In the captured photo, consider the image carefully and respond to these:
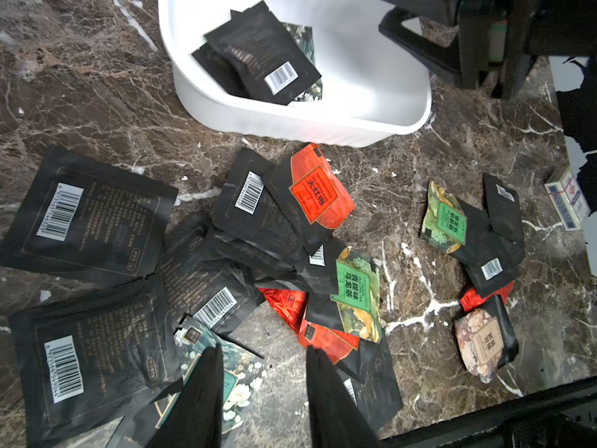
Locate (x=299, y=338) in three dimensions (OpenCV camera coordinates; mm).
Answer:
(0, 84, 202)

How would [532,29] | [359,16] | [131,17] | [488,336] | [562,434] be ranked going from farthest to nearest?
[562,434] → [488,336] → [359,16] → [131,17] → [532,29]

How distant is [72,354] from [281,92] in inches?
9.68

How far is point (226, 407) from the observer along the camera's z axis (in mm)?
75

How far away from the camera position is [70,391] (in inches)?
5.67

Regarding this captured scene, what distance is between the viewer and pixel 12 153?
14.4 centimetres

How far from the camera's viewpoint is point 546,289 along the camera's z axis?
17.33 inches

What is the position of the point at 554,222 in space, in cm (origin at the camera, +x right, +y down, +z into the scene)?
(43.4, -0.3, 48.3)

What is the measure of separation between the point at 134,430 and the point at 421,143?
40.0 cm

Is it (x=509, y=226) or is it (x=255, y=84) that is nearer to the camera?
(x=255, y=84)

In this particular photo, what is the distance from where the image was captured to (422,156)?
1.133ft

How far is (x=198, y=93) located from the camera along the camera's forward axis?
0.527ft

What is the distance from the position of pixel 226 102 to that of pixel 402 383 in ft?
0.985

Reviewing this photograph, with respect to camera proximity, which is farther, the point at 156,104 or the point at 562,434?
the point at 562,434

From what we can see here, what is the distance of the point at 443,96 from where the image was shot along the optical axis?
0.385m

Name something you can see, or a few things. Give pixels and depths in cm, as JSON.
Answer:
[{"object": "card pack", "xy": [566, 198], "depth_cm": 47.6}]

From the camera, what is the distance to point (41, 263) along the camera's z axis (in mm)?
143

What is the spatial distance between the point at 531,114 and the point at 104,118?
66.9 centimetres
